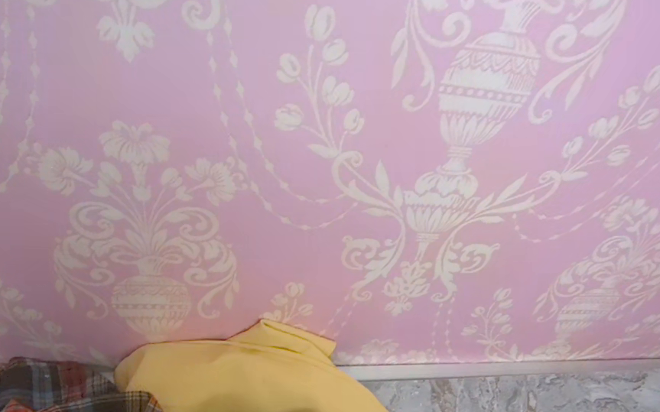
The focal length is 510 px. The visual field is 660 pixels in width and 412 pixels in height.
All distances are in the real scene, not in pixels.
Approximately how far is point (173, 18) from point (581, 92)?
32.9cm

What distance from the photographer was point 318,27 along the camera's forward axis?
393mm

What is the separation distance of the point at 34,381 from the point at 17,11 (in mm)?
377

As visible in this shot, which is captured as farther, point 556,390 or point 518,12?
point 556,390

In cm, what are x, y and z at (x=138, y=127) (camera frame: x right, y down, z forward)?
(-14.7, -5.3, 42.7)

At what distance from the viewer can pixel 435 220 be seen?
1.733 ft

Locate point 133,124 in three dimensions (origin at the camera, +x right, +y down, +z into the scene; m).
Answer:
(-0.151, -0.055, 0.425)

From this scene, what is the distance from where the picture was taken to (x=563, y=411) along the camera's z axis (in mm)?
677

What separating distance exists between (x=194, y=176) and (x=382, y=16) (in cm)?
19.8

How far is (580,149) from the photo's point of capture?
19.30 inches

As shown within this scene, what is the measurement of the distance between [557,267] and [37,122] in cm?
54.4

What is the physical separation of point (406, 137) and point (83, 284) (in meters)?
0.35

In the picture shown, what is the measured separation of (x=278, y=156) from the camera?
18.07 inches

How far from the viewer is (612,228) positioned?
56.8 cm

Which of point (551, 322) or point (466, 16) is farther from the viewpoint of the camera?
point (551, 322)

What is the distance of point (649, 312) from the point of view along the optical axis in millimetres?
698

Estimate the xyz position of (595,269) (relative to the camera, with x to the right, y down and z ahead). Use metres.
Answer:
(0.330, 0.075, 0.616)

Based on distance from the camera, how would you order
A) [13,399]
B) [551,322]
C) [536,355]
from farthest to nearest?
[536,355] > [551,322] > [13,399]

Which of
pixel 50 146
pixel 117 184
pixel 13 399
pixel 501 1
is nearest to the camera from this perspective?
pixel 501 1

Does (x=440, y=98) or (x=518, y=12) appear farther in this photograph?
(x=440, y=98)

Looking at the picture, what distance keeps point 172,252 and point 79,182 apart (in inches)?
4.06

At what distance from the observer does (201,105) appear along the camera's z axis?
0.42 meters

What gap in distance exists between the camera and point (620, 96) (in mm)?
456
